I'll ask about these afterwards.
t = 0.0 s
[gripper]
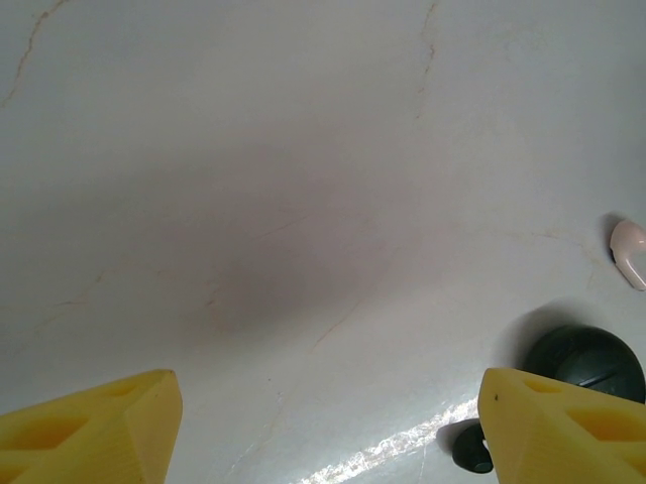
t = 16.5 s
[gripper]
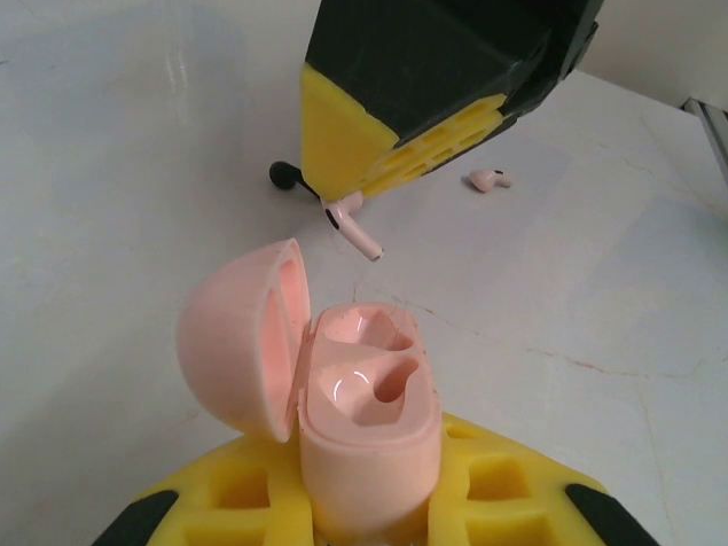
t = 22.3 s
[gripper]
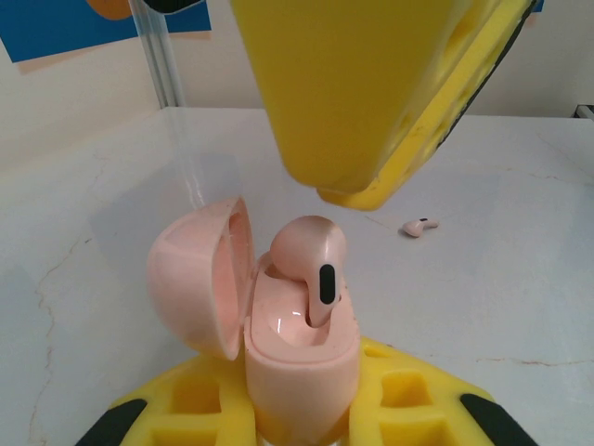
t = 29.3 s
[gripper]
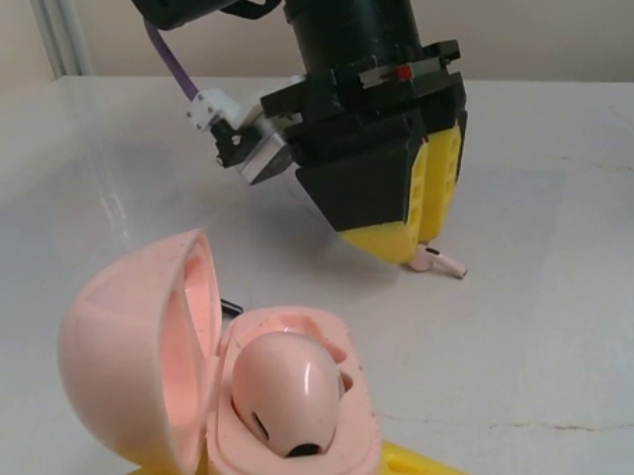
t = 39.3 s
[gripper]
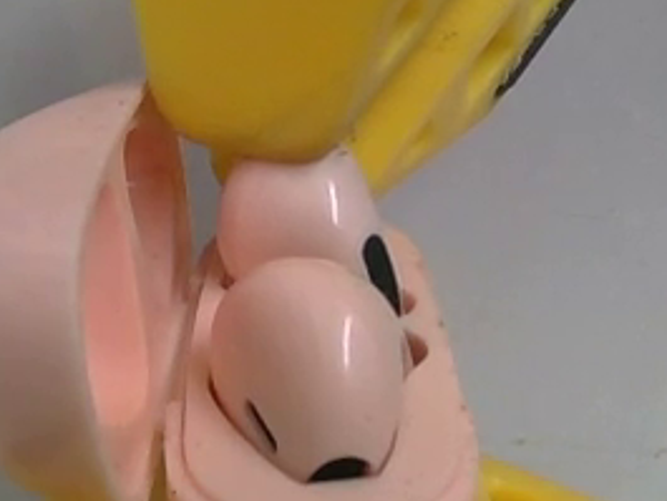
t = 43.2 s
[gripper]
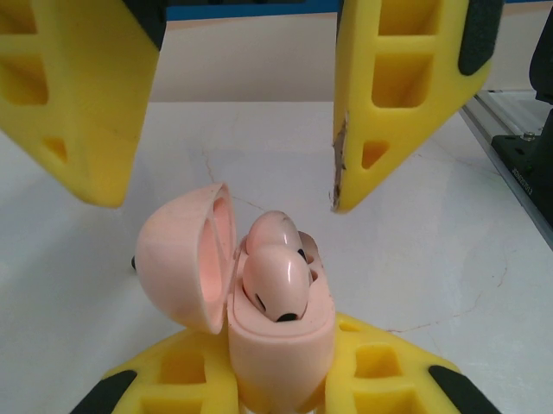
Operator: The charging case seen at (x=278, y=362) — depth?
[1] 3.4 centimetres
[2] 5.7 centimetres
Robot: [2] 5.7 centimetres
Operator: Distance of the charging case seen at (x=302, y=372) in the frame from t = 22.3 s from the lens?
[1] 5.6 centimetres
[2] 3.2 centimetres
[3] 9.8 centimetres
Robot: [1] 5.6 centimetres
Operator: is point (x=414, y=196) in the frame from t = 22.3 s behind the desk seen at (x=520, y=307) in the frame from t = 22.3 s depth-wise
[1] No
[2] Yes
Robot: [2] Yes
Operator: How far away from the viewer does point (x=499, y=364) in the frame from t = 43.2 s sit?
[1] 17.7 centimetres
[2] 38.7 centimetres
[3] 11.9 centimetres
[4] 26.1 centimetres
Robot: [1] 17.7 centimetres
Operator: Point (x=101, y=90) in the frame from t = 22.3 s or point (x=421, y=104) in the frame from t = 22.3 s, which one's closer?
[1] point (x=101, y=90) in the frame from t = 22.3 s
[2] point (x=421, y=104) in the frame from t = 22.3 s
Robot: [2] point (x=421, y=104) in the frame from t = 22.3 s
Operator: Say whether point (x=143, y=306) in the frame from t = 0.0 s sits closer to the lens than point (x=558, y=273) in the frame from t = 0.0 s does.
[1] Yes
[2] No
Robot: [1] Yes
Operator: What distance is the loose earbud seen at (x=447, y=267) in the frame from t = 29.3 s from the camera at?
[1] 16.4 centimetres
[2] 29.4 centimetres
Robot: [2] 29.4 centimetres
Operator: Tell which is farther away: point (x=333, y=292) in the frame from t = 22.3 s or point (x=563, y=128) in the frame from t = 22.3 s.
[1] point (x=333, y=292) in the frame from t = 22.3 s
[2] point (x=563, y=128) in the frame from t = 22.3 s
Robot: [2] point (x=563, y=128) in the frame from t = 22.3 s
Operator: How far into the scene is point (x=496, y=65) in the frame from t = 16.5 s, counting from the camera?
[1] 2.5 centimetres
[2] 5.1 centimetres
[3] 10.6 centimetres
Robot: [3] 10.6 centimetres
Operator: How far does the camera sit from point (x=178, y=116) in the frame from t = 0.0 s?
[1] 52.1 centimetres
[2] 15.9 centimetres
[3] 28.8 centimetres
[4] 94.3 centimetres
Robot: [2] 15.9 centimetres
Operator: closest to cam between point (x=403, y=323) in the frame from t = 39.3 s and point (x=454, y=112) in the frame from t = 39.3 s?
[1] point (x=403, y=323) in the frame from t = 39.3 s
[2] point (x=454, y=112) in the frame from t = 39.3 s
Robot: [1] point (x=403, y=323) in the frame from t = 39.3 s
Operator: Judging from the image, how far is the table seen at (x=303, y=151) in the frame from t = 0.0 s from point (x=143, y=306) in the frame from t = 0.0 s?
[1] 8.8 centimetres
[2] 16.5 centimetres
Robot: [1] 8.8 centimetres
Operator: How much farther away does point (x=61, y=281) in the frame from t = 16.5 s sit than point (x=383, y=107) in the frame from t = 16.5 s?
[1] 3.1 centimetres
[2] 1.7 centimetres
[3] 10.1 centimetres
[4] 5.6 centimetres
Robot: [4] 5.6 centimetres
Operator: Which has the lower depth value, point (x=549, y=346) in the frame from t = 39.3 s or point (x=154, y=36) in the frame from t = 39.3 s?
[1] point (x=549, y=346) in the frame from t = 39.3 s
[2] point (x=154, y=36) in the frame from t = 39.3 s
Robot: [2] point (x=154, y=36) in the frame from t = 39.3 s
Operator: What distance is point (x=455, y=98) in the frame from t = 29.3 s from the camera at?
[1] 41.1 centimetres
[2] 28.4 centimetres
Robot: [2] 28.4 centimetres
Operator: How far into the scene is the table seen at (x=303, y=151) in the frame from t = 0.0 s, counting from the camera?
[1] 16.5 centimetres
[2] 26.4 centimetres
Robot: [1] 16.5 centimetres
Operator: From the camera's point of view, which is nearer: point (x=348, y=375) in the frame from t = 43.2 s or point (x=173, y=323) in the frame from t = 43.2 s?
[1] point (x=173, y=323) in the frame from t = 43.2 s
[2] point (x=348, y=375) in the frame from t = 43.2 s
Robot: [2] point (x=348, y=375) in the frame from t = 43.2 s
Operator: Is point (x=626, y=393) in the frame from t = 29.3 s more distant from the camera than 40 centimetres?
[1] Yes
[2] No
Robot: [2] No
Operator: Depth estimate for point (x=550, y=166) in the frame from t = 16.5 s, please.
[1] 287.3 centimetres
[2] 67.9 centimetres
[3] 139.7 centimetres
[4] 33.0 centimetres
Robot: [4] 33.0 centimetres
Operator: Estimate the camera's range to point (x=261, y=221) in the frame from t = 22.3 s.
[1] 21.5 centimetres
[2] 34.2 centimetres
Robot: [2] 34.2 centimetres
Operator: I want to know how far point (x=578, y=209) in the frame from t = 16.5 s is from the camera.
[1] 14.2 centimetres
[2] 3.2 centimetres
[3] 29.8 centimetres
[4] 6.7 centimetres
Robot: [3] 29.8 centimetres
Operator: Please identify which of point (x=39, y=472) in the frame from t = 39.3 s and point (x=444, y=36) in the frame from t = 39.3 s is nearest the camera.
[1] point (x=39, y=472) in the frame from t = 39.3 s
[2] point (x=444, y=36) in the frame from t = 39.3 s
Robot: [1] point (x=39, y=472) in the frame from t = 39.3 s
